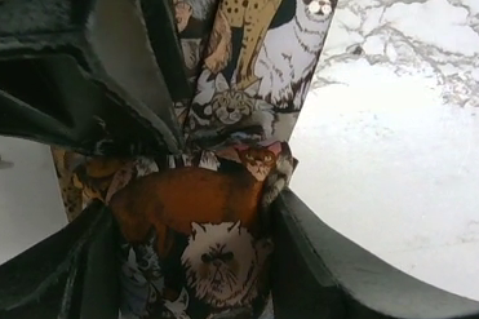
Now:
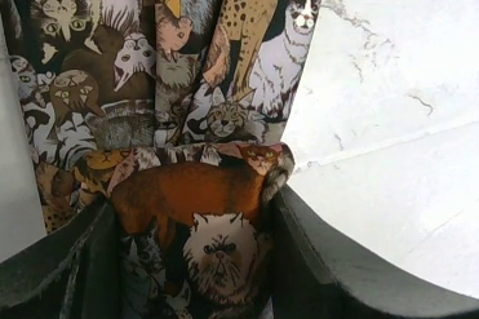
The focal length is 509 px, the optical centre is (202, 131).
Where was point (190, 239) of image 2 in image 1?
moved
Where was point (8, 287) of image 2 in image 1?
on the gripper
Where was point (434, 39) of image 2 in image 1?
out of view
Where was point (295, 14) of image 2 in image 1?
moved
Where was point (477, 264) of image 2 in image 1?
out of view
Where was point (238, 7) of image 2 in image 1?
moved
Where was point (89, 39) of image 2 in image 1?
moved
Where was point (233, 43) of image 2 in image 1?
moved
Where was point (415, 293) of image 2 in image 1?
on the gripper
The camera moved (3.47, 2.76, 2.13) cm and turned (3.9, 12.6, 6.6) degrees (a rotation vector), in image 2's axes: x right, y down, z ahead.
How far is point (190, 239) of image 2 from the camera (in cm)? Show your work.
In image 1: it moved, so can't triangulate
Estimated depth ≈ 11.9 cm
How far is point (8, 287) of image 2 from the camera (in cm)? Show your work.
In image 1: it moves with the camera, so can't triangulate
Estimated depth ≈ 7.6 cm
